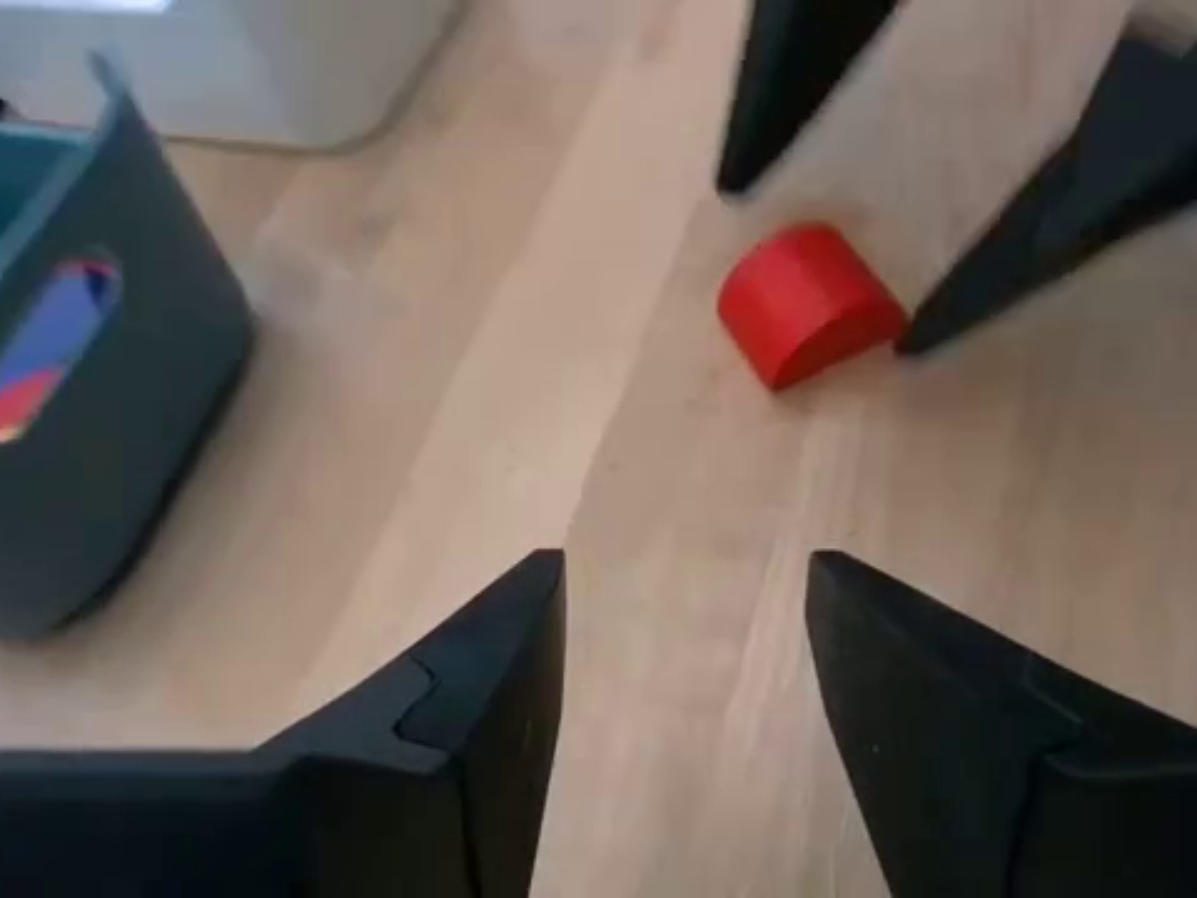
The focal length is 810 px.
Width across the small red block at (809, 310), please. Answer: Somewhere near 0.036 metres.
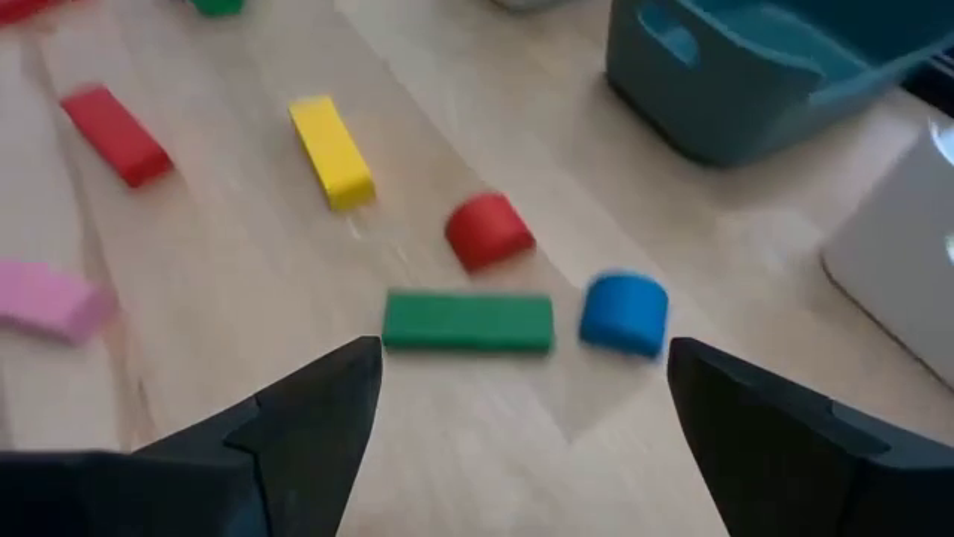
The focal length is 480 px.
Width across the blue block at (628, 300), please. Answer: Somewhere near 0.035 metres.
